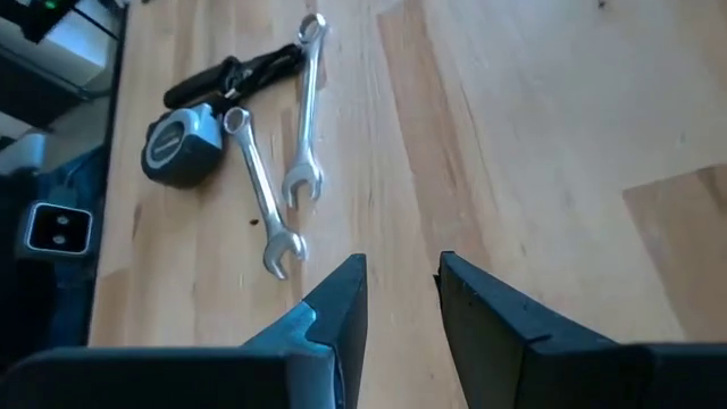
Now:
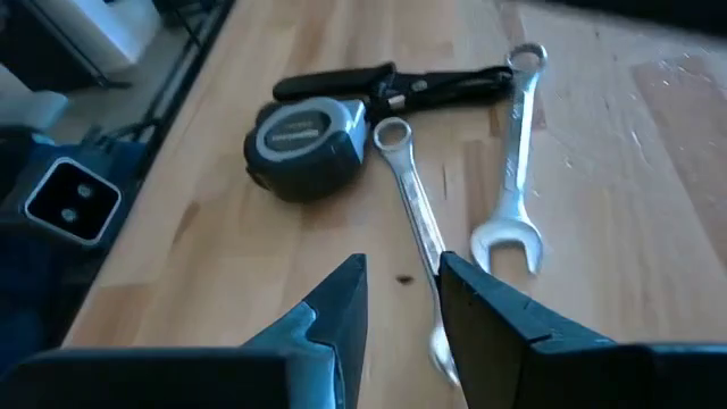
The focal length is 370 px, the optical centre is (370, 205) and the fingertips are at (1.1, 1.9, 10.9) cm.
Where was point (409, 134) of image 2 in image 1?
[246, 116]
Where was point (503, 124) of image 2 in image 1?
[301, 90]
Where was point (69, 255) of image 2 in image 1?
[75, 263]
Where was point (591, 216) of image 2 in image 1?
[347, 148]
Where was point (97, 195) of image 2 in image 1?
[73, 220]
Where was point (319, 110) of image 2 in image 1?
[178, 121]
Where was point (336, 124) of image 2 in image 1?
[187, 130]
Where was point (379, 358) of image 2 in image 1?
[246, 272]
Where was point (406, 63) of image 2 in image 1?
[245, 49]
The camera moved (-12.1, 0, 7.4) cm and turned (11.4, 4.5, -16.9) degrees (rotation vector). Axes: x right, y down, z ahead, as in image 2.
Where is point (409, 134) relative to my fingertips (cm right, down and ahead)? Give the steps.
Match in image 1: (246, 116)
Lens distortion: small
With the camera's turn undone = (246, 116) rotated by (-11.4, -4.5, 16.9) degrees = (239, 153)
Disparity in x = 239 - 409 = -170 px
Pixels from centre = 239 - 370 = -131 px
Depth = (focal length * move right - pixels from centre * move ahead) / disparity = (370 * (-12.1) - (-131) * 7.4) / (-170) = (-4477 - (-969.4)) / (-170) = -3507.6 / (-170) = 20.6 cm
Right of the camera = (x - centre x) * depth / focal length = (409 - 370) * 20.6 / 370 = 2.2 cm
Down from the camera = (y - centre y) * depth / focal length = (134 - 205) * 20.6 / 370 = -4.0 cm
Offset = (right, down, depth) - fingertips = (2.2, -4.0, 20.6) - (1.1, 1.9, 10.9) = (1.1, -5.9, 9.7) cm
Is that point where the fingertips would close? no
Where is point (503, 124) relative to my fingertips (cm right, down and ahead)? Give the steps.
Match in image 1: (301, 90)
Lens distortion: small
With the camera's turn undone = (301, 90) rotated by (-11.4, -4.5, 16.9) degrees = (300, 146)
Disparity in x = 300 - 503 = -203 px
Pixels from centre = 300 - 370 = -70 px
Depth = (focal length * move right - pixels from centre * move ahead) / disparity = (370 * (-12.1) - (-70) * 7.4) / (-203) = (-4477 - (-518)) / (-203) = -3959 / (-203) = 19.5 cm
Right of the camera = (x - centre x) * depth / focal length = (503 - 370) * 19.5 / 370 = 7.0 cm
Down from the camera = (y - centre y) * depth / focal length = (124 - 205) * 19.5 / 370 = -4.3 cm
Offset = (right, down, depth) - fingertips = (7.0, -4.3, 19.5) - (1.1, 1.9, 10.9) = (5.9, -6.2, 8.6) cm
Is that point where the fingertips would close? no
